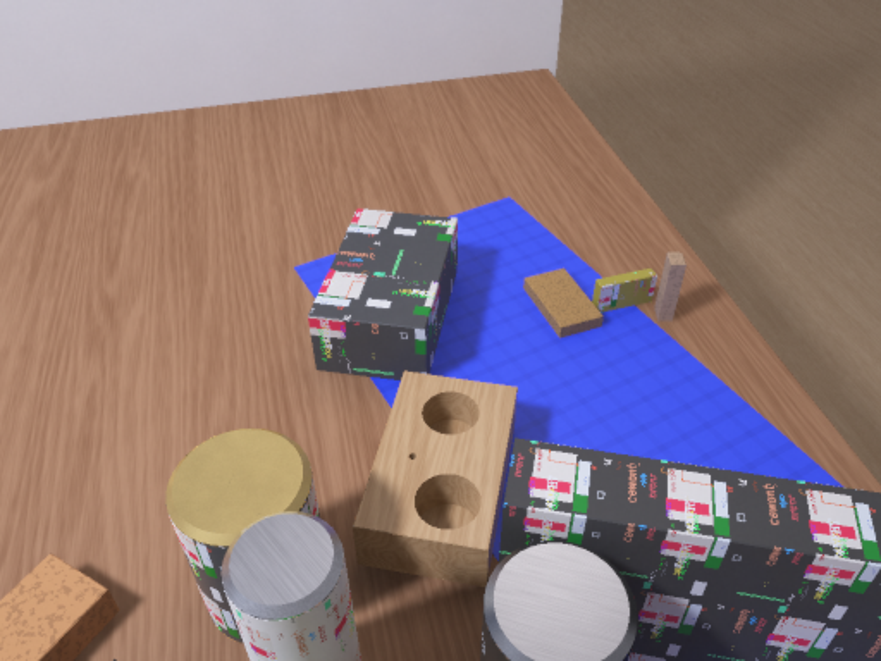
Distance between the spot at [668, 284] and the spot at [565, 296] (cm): 8
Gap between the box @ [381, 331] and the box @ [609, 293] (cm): 12
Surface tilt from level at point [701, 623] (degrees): 90
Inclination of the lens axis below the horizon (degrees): 42
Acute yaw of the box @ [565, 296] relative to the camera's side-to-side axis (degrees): 69
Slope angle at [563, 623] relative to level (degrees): 0
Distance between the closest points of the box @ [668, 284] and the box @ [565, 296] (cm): 5
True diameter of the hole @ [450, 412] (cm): 4
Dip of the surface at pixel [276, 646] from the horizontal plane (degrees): 90
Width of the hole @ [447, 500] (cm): 4
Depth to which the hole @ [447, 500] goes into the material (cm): 3
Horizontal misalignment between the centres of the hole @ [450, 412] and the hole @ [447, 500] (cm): 7
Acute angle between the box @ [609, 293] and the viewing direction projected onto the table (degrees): 73
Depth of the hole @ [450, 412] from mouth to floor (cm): 3
